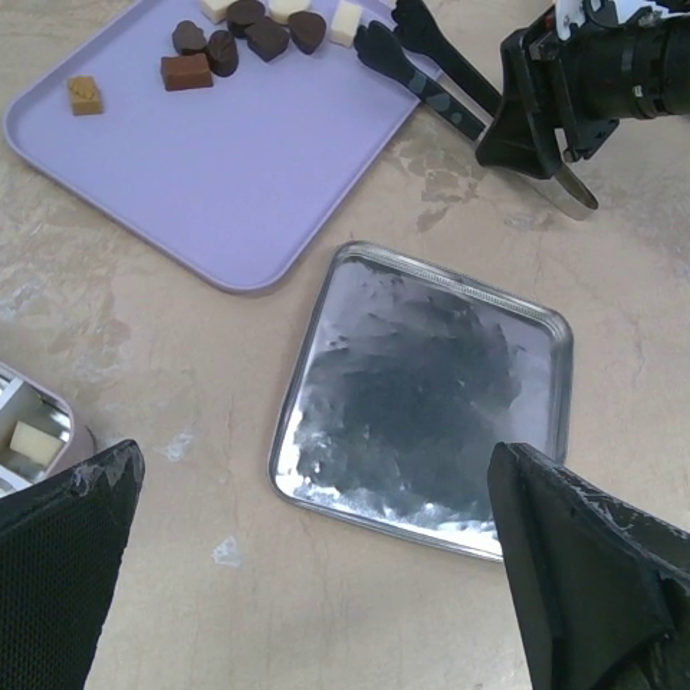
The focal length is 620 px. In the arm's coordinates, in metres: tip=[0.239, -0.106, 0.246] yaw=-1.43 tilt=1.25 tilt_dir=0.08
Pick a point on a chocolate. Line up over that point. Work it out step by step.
Chocolate: at (312, 32)
Spot straight below the gripper: (263, 553)
Error right in the image ≈ 0.009 m
Error up in the image ≈ 0.396 m
Image right, in the arm's axes = (cos(yaw), sin(yaw)) = (cos(-1.43), sin(-1.43)) = (0.140, -0.990)
Image up, in the arm's axes = (-sin(yaw), cos(yaw)) = (0.990, 0.140)
Move = error right * image right + error up * image up = 0.009 * (0.140, -0.990) + 0.396 * (0.990, 0.140) = (0.393, 0.047) m
Target = tip + move = (0.239, -0.106) + (0.393, 0.047) = (0.632, -0.059) m
Distance to move = sqrt(0.393^2 + 0.047^2) = 0.396 m
Lined up before moving (within 0.02 m)? 0.396 >= 0.02, so no
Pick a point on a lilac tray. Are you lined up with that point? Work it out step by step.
Lilac tray: at (223, 166)
Spot straight below the gripper: (263, 553)
Error right in the image ≈ -0.048 m
Error up in the image ≈ 0.265 m
Image right, in the arm's axes = (cos(yaw), sin(yaw)) = (cos(-1.43), sin(-1.43)) = (0.140, -0.990)
Image up, in the arm's axes = (-sin(yaw), cos(yaw)) = (0.990, 0.140)
Move = error right * image right + error up * image up = -0.048 * (0.140, -0.990) + 0.265 * (0.990, 0.140) = (0.256, 0.085) m
Target = tip + move = (0.239, -0.106) + (0.256, 0.085) = (0.495, -0.021) m
Distance to move = sqrt(0.256^2 + 0.085^2) = 0.270 m
Lined up (within 0.02 m)? 0.270 >= 0.02, so no
